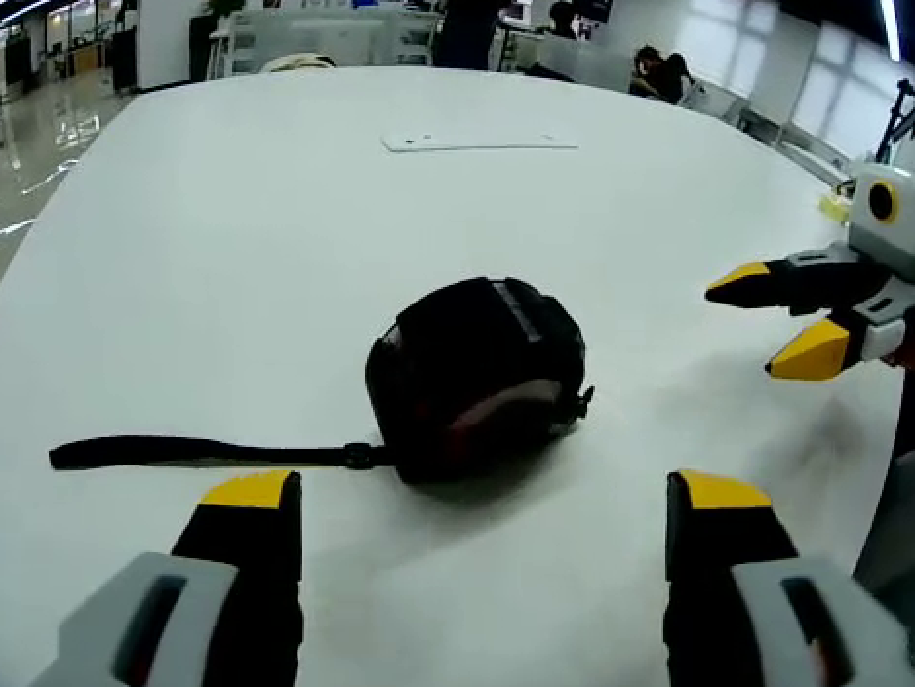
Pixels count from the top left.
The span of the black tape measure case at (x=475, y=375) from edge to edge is 8.3 cm.
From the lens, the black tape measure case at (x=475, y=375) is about 13.0 cm away.
